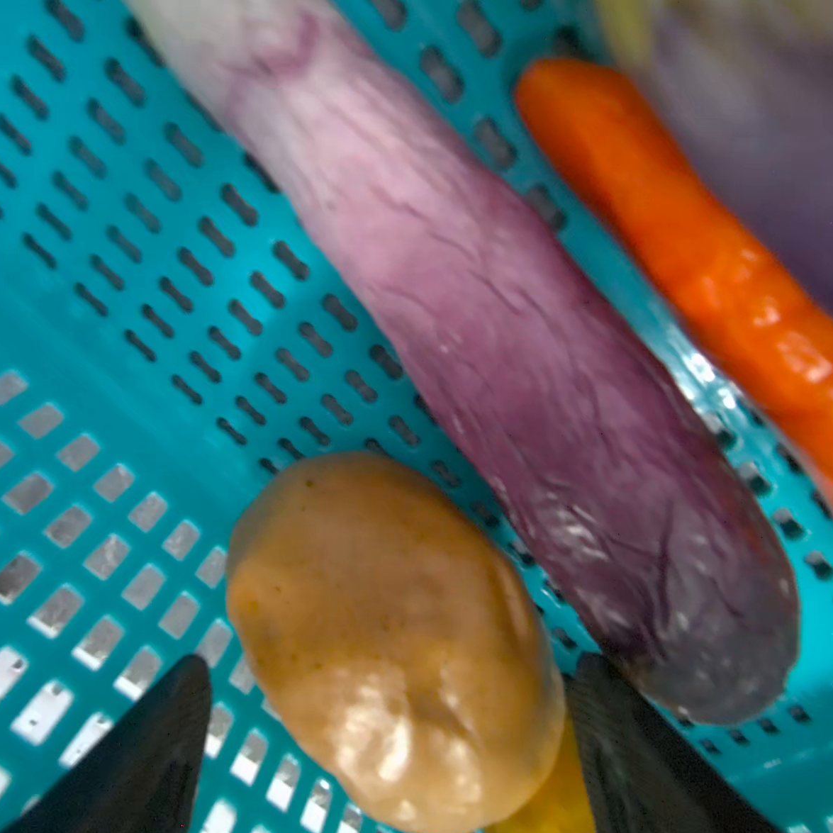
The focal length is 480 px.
**Which half, bottom or top, does the long purple aubergine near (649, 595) occupy after the frame is given a three-quarter turn clockwise?**
top

**Which sideways nudge to the long purple aubergine is the risky one with the tan potato-shaped toy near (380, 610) nearby, right or left from the camera's view?**
left

